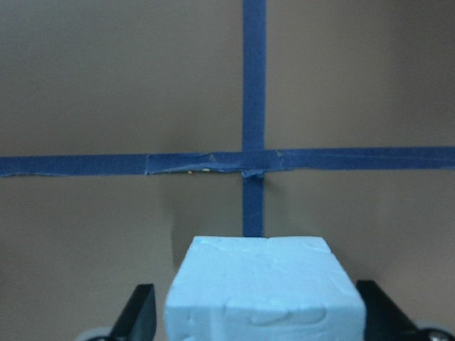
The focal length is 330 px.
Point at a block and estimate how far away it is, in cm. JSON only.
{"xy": [281, 288], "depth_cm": 10.7}
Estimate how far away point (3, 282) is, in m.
0.169
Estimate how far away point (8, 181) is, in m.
0.161
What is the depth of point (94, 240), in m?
0.162
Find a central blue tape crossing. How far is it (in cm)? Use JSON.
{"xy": [254, 40], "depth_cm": 14.3}
